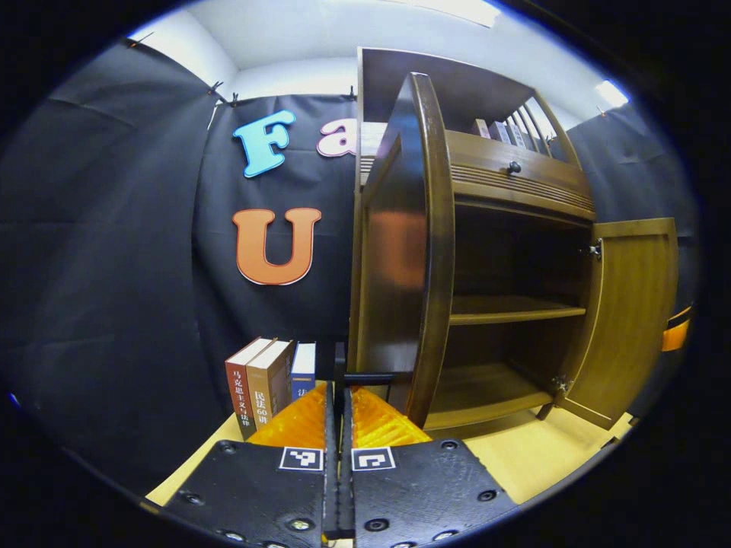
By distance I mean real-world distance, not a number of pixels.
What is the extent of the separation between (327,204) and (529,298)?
70.8 centimetres

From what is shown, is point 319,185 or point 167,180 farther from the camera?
point 319,185

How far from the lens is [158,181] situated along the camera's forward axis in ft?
1.582

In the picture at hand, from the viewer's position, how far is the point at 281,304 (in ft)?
2.542

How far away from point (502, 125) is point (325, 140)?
0.625 meters

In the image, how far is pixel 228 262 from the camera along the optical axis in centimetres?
73.5

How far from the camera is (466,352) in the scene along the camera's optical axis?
2.238 ft

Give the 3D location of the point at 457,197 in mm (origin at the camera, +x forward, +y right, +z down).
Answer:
(346, 145, -135)

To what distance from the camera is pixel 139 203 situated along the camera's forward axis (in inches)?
16.95

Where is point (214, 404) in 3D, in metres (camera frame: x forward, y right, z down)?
(0.660, -0.552, 0.561)

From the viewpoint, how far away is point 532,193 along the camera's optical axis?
348 mm

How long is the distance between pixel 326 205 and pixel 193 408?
94.4 cm

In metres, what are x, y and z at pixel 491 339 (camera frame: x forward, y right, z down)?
(0.690, 0.412, 0.234)

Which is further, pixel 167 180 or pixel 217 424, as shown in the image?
pixel 217 424

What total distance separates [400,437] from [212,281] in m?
0.848

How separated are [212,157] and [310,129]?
39.5cm

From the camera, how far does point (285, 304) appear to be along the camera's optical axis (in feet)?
2.549

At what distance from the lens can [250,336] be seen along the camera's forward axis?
75.8 cm

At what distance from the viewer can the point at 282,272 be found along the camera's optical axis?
2.526 ft

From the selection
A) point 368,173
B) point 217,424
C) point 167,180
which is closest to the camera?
point 368,173

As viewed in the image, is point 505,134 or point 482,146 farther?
point 505,134

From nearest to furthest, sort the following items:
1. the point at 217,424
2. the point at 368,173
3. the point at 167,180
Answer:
the point at 368,173
the point at 167,180
the point at 217,424

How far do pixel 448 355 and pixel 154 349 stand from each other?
0.886 meters
